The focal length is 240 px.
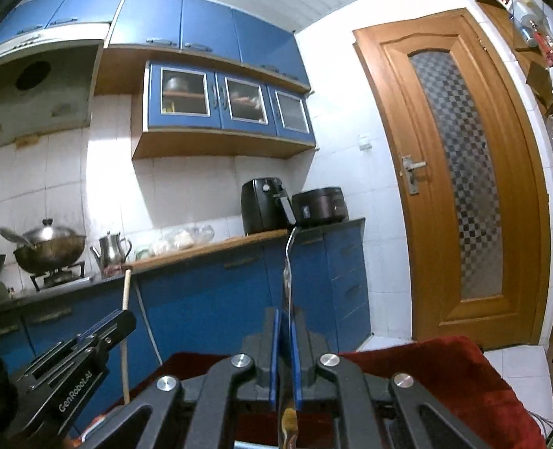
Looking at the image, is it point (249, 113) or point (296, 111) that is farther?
point (296, 111)

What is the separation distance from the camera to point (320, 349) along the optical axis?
0.272 feet

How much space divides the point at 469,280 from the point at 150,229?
1583 millimetres

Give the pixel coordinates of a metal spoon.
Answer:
(288,262)

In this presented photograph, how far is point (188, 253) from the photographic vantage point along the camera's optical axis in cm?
67.8

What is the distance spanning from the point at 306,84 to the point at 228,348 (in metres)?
1.624

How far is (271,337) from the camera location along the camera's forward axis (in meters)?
0.089

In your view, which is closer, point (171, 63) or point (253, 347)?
point (253, 347)

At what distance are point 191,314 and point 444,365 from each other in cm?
66.7

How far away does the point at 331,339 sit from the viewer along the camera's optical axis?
1.116 metres

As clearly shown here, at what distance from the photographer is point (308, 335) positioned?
0.303 ft

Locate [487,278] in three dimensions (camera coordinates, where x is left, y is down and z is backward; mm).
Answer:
(-1016, 223, -812)

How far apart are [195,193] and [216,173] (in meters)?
0.187

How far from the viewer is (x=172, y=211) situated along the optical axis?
117.1 centimetres

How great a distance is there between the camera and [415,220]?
99.6 cm

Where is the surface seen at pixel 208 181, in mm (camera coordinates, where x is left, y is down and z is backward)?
(385, -251, -1333)

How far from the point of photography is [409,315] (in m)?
1.236

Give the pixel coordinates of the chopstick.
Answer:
(125, 293)
